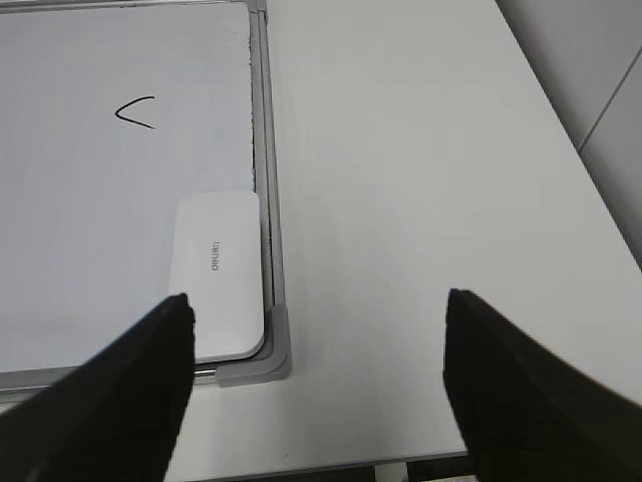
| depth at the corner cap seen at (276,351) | 12.4 inches |
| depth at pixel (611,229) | 15.3 inches |
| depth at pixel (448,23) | 21.5 inches |
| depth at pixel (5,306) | 13.5 inches |
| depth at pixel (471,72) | 19.6 inches |
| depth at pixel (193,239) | 13.9 inches |
